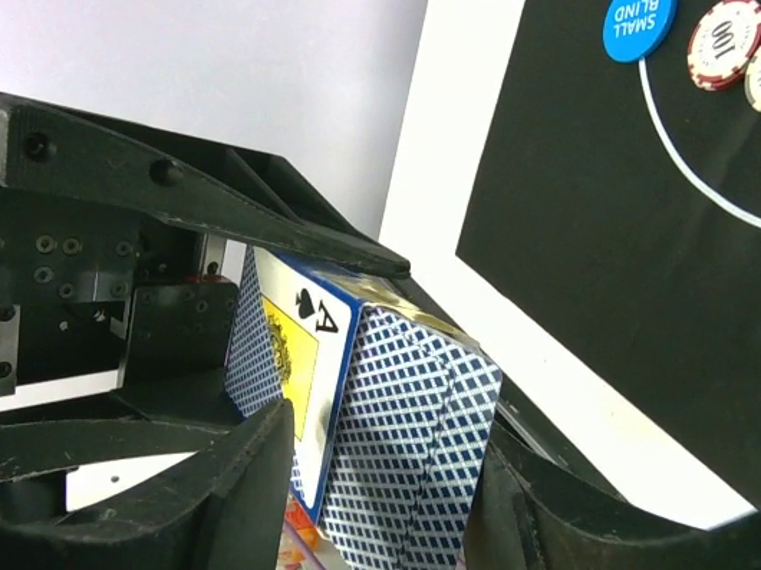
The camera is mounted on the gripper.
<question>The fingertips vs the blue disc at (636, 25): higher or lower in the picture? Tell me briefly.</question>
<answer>The fingertips are lower in the picture.</answer>
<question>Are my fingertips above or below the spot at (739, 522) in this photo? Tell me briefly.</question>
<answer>The fingertips appear above the spot at (739, 522) in the photo.</answer>
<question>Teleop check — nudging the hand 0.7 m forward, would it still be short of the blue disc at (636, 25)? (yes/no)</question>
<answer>No</answer>
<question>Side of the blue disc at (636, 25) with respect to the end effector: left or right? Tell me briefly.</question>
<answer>Right.</answer>
